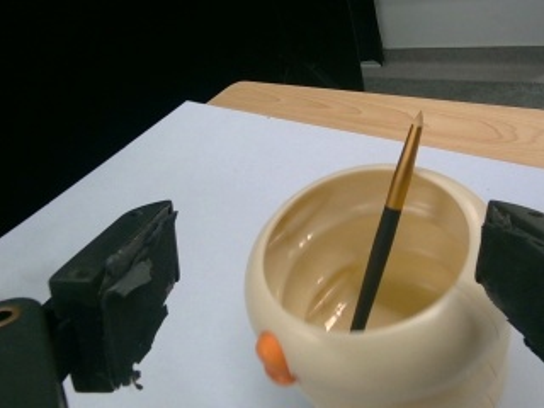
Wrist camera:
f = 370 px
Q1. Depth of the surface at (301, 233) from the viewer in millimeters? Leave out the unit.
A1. 179

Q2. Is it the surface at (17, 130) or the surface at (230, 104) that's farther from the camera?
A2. surface at (17, 130)

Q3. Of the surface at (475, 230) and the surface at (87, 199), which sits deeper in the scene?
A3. surface at (87, 199)

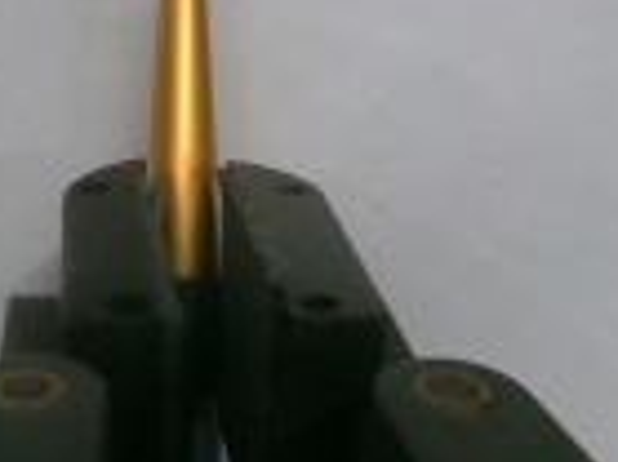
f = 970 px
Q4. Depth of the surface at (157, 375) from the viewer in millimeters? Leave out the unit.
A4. 80

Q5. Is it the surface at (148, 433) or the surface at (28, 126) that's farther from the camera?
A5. surface at (28, 126)

